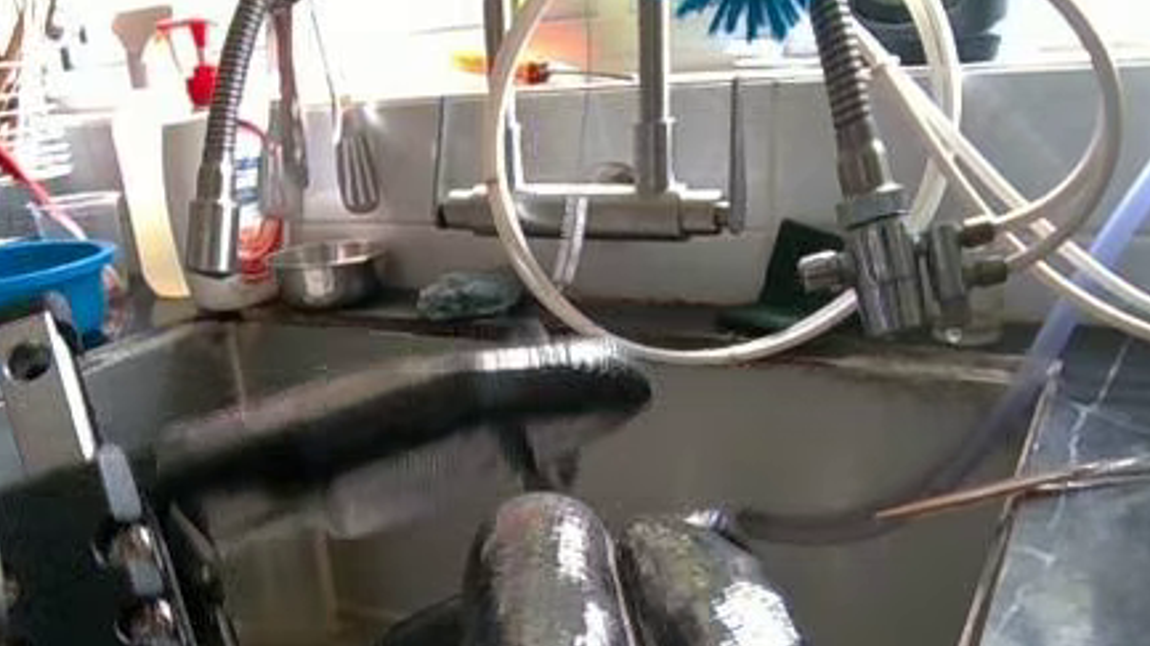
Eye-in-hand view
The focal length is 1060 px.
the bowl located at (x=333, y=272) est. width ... 7.4 centimetres.
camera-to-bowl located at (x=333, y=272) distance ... 71.0 centimetres.
